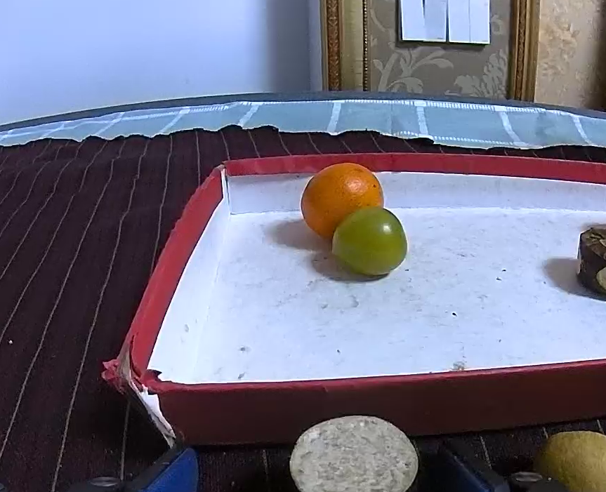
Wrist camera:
Along the camera's viewing axis, point 220,126 is 52.6cm out.
Point 583,377 and point 220,126 are 44.9cm apart.
Point 109,400 appears at a camera distance of 18.6cm.
